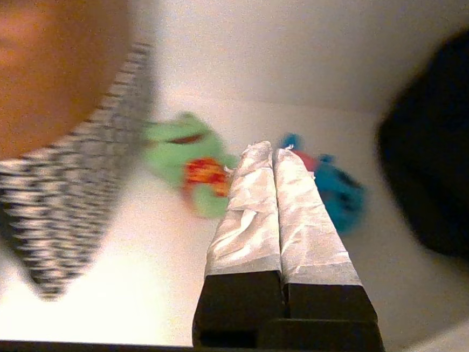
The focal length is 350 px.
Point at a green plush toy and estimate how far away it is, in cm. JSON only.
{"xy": [186, 156], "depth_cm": 53.0}
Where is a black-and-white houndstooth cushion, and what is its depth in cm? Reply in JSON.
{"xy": [54, 185], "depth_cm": 30.6}
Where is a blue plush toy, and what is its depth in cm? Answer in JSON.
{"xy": [342, 193], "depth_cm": 50.6}
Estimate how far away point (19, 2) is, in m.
0.206
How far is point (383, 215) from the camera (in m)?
0.609
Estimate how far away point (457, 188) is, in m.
0.560
